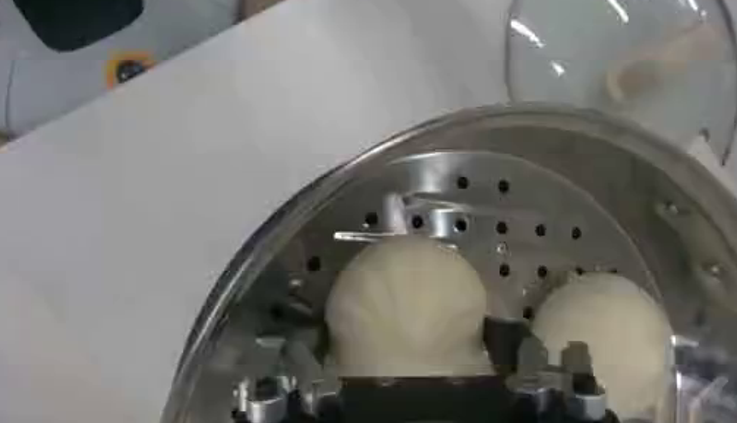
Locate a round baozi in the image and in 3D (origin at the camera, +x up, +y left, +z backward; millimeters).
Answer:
[408,306], at (-38, -16, -189)

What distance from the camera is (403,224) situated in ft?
0.79

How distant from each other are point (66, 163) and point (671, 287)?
1.306 feet

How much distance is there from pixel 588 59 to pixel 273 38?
0.30m

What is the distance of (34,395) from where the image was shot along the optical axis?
1.056 feet

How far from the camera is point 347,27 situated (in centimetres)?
40.1

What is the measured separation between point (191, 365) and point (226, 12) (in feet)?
2.69

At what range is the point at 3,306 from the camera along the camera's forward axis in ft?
1.06

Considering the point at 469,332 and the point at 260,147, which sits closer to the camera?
the point at 469,332

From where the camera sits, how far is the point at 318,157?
385 millimetres

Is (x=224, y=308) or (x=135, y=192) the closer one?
(x=224, y=308)

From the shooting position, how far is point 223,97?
370mm

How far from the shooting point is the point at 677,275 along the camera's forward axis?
0.26 metres

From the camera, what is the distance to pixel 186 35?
0.83 m

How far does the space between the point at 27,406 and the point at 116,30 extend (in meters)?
0.67

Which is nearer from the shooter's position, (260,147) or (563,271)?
(563,271)

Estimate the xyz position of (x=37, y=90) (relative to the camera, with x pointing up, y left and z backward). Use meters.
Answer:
(0.195, 0.532, -0.783)

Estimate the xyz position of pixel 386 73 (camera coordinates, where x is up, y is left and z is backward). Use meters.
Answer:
(0.116, -0.015, -0.406)
